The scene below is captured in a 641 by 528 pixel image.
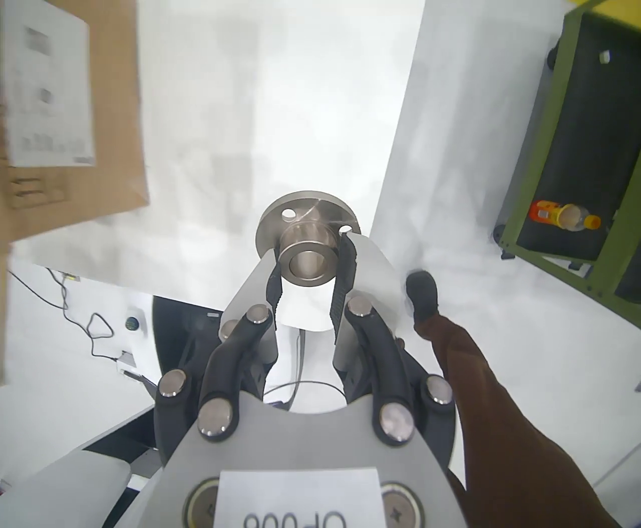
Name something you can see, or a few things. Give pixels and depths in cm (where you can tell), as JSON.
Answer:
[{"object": "white table", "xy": [279, 125], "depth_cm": 25.9}, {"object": "cardboard box", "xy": [117, 125], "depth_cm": 25.0}, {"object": "steel flanged fitting", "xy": [305, 236]}]

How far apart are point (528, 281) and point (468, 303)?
0.796 feet

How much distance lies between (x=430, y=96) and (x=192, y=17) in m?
0.80

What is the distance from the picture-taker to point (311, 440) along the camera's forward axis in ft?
0.17

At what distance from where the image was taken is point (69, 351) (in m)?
1.33

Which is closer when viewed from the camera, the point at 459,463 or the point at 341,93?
the point at 341,93

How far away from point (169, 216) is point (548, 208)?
933mm

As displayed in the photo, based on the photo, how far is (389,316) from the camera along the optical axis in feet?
0.30

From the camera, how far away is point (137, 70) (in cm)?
25.7

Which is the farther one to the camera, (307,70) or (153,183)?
(153,183)

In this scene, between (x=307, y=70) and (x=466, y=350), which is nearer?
(x=307, y=70)

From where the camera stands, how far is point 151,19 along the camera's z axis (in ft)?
0.77

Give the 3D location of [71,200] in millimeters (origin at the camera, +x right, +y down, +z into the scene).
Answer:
(-230, -50, 215)

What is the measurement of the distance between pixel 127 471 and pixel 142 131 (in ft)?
1.89

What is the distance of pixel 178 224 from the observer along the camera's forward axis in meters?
0.32

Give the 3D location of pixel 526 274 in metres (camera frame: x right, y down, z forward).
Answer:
(0.844, 0.085, 0.890)

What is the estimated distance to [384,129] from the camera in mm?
247

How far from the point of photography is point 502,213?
841mm
